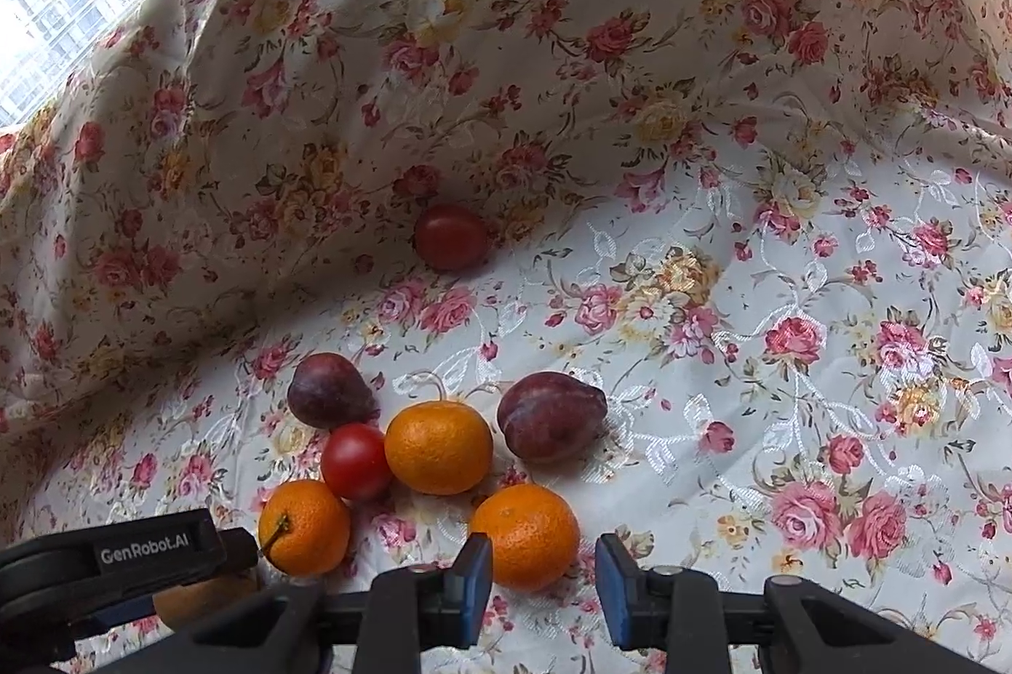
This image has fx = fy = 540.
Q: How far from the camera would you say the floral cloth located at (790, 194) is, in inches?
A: 10.0 inches from the camera.
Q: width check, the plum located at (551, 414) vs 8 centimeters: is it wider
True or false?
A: False.
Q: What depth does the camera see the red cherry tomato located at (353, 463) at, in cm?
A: Roughly 21.8 centimeters from the viewpoint.
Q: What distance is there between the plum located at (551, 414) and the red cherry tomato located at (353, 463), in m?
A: roughly 0.087 meters
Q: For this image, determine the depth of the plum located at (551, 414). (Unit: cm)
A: Maybe 20.6 centimeters.
